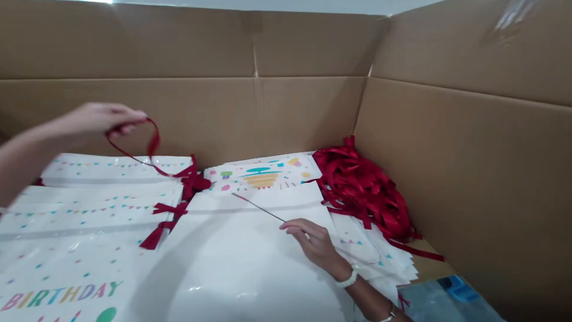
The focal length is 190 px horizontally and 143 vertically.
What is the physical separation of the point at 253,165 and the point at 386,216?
1.687ft

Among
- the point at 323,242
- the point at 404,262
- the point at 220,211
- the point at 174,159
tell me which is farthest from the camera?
the point at 174,159

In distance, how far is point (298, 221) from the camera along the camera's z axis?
333mm

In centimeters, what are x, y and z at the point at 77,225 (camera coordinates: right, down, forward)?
(-52.6, 21.7, 47.8)

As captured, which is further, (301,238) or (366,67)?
(366,67)

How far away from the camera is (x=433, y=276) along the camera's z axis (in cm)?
39.8

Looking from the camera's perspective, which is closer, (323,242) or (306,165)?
(323,242)

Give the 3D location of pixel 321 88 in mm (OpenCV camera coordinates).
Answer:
(112, -305, 599)

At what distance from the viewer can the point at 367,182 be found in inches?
22.95

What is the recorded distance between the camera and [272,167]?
75.0 cm

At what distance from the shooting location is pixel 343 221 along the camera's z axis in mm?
486

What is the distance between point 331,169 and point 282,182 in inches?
7.22

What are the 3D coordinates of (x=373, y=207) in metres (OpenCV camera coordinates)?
(0.249, 0.175, 0.521)

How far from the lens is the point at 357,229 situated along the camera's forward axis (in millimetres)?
476

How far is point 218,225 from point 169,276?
0.15 m

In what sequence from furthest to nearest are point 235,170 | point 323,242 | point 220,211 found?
point 235,170
point 220,211
point 323,242

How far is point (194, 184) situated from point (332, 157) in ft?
1.58

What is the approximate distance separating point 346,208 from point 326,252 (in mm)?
251

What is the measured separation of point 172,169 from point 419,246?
768 millimetres

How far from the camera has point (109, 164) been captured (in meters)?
0.61

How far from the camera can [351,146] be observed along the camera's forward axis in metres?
0.75

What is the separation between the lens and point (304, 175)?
2.247ft
